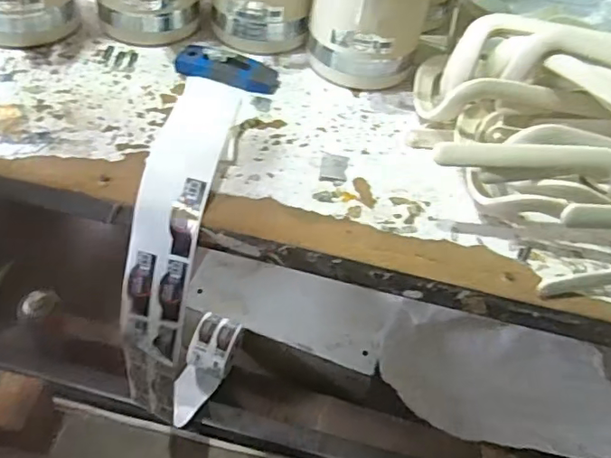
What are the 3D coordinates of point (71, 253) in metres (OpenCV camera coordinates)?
(-0.552, 0.052, 1.274)

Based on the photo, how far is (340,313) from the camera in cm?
106.5

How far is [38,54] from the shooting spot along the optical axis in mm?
707

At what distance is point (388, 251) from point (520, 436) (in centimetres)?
45.4

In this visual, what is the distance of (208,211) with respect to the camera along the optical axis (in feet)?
1.850

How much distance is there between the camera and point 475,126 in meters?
0.648

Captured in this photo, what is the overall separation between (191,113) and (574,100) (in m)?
0.440

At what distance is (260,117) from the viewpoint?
668 mm

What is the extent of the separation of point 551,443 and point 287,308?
48.2 centimetres

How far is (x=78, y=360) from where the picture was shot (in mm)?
969

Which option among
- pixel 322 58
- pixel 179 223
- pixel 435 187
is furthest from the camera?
pixel 322 58

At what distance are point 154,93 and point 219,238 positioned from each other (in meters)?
0.240

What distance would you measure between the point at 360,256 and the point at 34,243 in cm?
94.4

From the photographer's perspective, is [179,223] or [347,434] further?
[347,434]

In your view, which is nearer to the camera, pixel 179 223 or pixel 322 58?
pixel 179 223

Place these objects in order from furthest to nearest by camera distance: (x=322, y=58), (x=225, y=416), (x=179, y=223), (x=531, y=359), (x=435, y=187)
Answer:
(x=225, y=416) > (x=531, y=359) > (x=322, y=58) > (x=435, y=187) > (x=179, y=223)

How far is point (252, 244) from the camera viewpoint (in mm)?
572

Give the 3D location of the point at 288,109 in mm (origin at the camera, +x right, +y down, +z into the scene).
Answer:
(-23, -158, 692)

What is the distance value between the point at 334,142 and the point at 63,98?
343mm

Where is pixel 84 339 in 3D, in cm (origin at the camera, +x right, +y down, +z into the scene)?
(-38.8, 18.7, 96.6)

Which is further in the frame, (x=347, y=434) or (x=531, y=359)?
(x=347, y=434)

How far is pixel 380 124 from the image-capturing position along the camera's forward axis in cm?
69.2

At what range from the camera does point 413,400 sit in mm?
832
